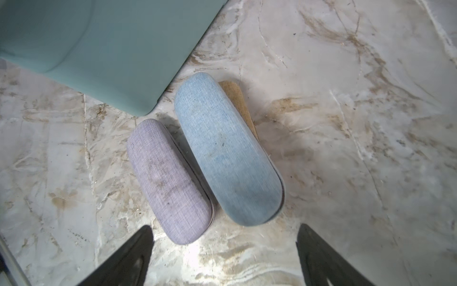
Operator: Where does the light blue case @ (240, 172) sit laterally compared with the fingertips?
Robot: Right: 0.5 inches
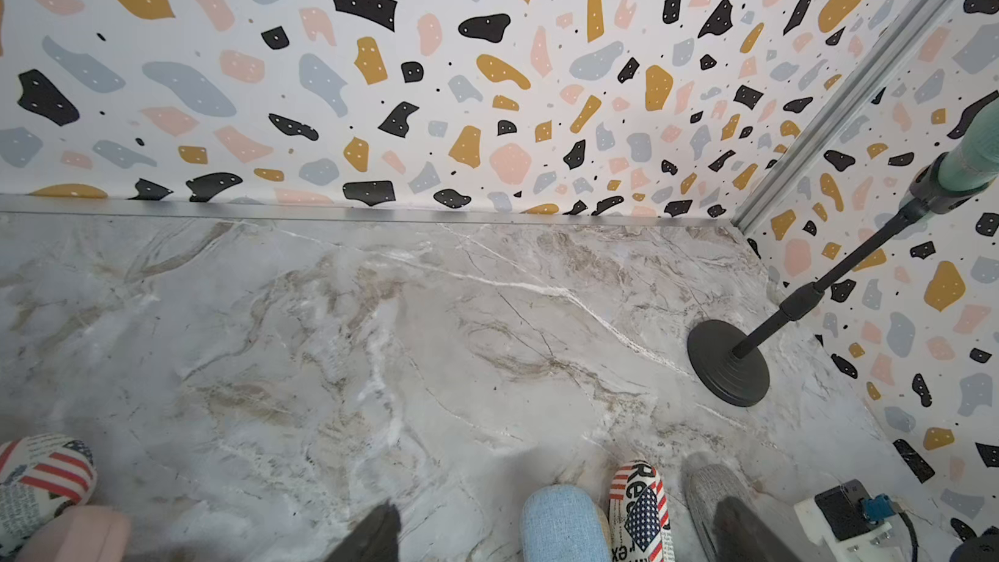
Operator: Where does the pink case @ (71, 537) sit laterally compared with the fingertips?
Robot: Left: 9.6 inches
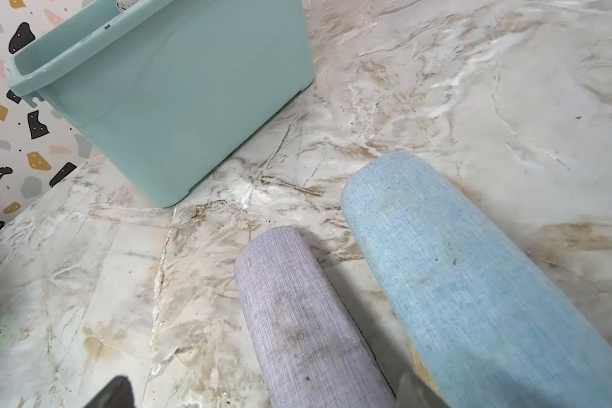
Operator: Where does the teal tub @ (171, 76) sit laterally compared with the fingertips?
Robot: Left: 3.6 inches
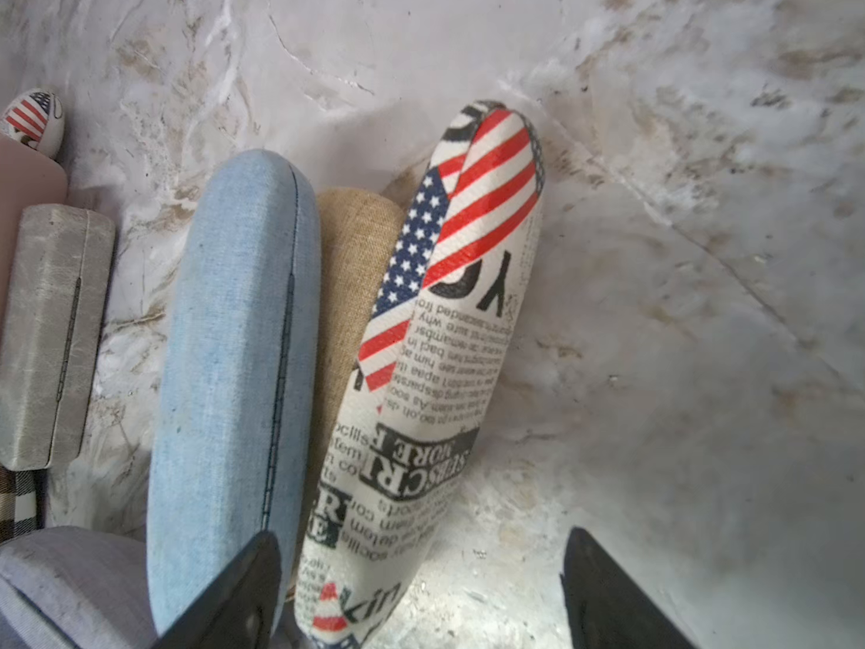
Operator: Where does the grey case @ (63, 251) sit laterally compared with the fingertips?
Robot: Left: 9.0 inches
